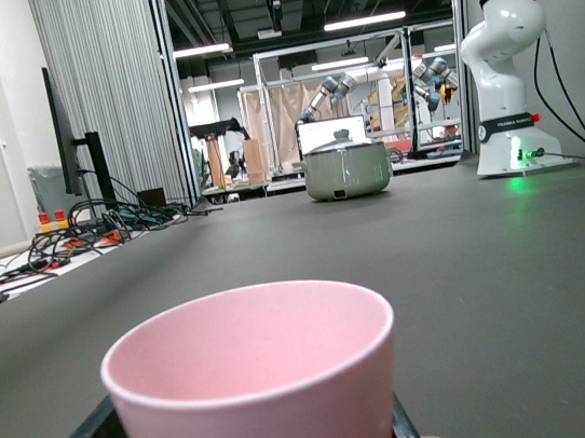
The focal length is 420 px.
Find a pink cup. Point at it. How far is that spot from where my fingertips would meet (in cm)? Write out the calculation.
Where the fingertips would meet: at (254, 421), depth ≈ 16.4 cm
Pink cup: at (273, 415), depth ≈ 9.2 cm
Forward = object depth − fingertip depth = 9.2 − 16.4 = -7.2 cm
Right of the fingertips ≈ 0.9 cm
Down from the fingertips ≈ -2.9 cm
Total distance = √(forward² + right² + down²) = √((-7.2)² + 0.9² + (-2.9)²) = 7.8 cm
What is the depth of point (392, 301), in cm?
33.9
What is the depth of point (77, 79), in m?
2.795
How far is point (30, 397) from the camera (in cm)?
27.5
